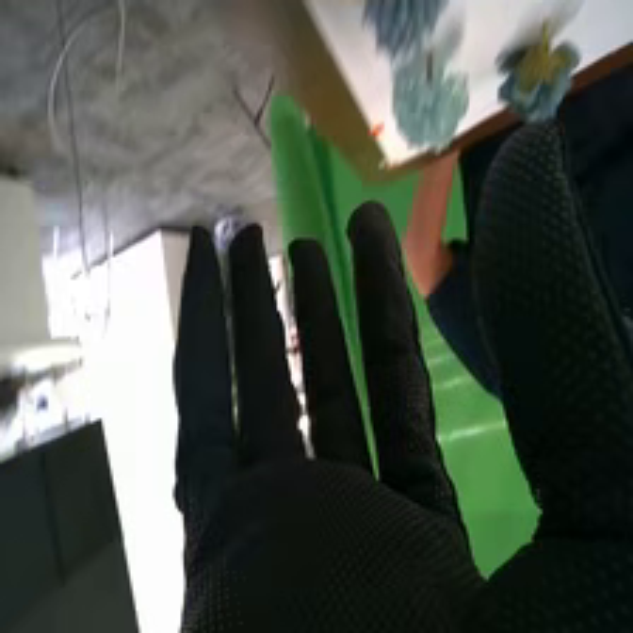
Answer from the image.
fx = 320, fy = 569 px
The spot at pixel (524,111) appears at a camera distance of 21.3cm.
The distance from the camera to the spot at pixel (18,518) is 51.9cm.
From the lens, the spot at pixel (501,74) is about 23.0cm away.
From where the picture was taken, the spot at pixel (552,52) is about 20.4cm away.
